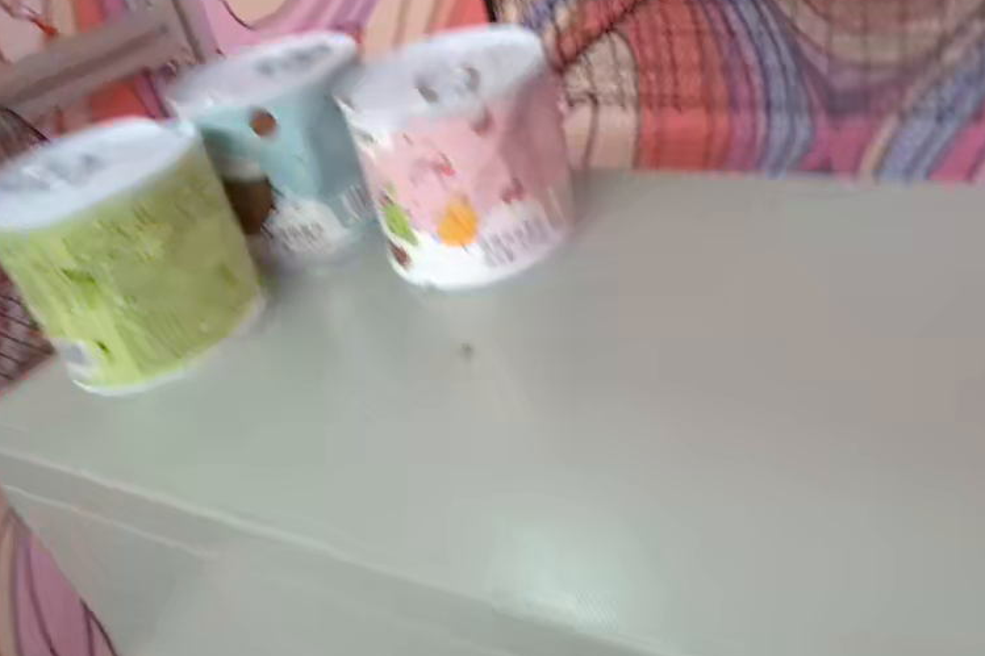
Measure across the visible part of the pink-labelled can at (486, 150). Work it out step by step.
Actual span: about 6.9 cm
Endpoints: (368, 190), (560, 126)
Apparent span = sqrt((560 - 368)^2 + (190 - 126)^2) = 202 px
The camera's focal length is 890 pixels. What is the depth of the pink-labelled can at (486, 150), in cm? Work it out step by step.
Depth = focal length * actual span / apparent span = 890 * 6.9 / 202 = 30.4 cm
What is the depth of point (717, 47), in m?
0.542
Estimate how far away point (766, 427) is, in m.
0.233
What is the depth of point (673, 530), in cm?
21.1
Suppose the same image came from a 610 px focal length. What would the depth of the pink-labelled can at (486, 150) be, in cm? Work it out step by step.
Depth = focal length * actual span / apparent span = 610 * 6.9 / 202 = 20.8 cm
